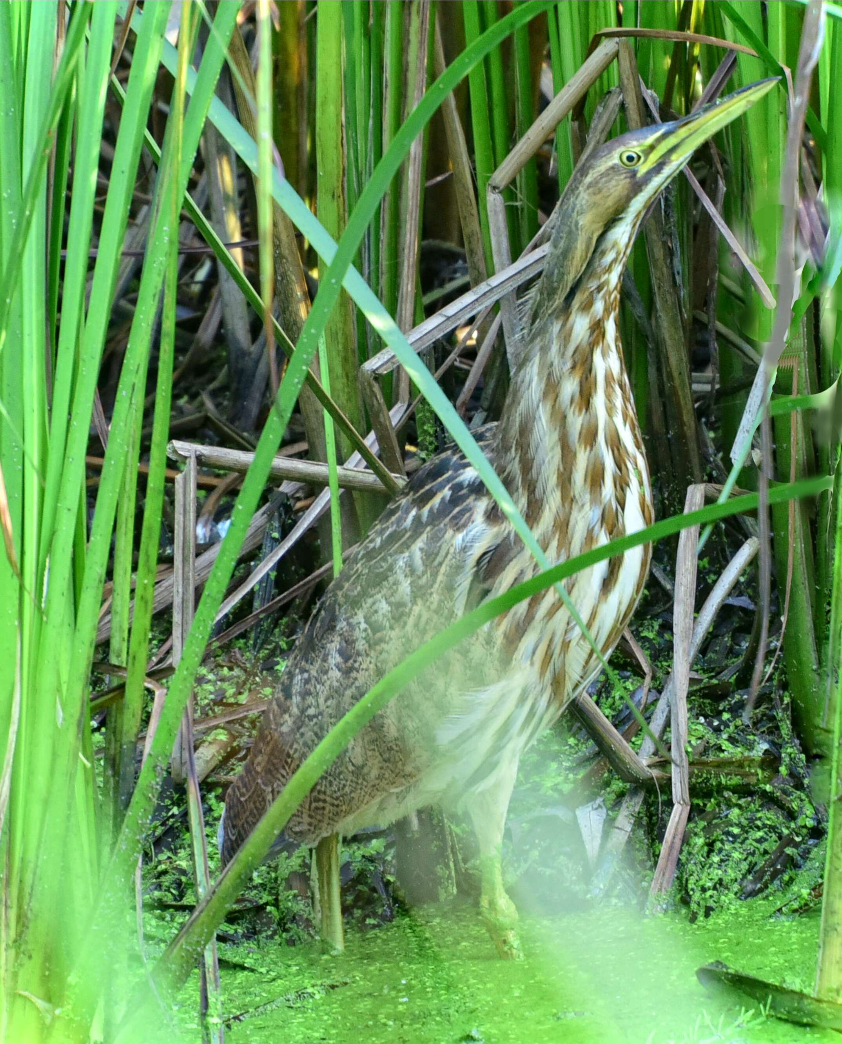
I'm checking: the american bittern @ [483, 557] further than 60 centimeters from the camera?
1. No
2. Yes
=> 2
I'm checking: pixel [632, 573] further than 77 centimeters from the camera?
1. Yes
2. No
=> 1
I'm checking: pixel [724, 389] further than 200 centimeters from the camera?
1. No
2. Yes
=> 1
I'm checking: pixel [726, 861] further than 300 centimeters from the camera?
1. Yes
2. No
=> 2
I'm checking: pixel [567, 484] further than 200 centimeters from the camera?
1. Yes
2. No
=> 2
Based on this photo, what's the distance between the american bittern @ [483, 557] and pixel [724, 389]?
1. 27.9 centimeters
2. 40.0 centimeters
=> 1
